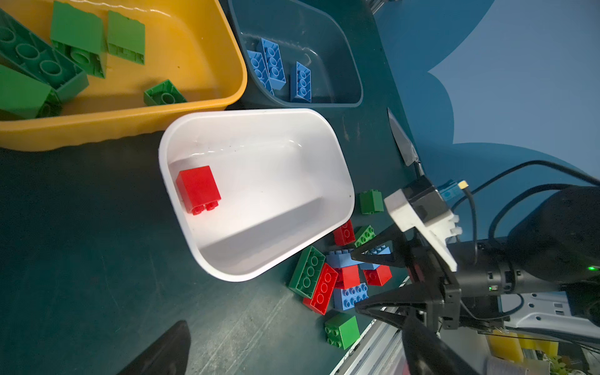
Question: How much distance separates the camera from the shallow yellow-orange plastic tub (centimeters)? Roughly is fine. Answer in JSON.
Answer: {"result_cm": 27}

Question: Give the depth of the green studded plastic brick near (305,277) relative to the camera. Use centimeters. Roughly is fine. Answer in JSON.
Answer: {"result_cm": 30}

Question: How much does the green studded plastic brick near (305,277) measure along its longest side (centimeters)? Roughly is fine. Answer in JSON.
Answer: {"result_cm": 7}

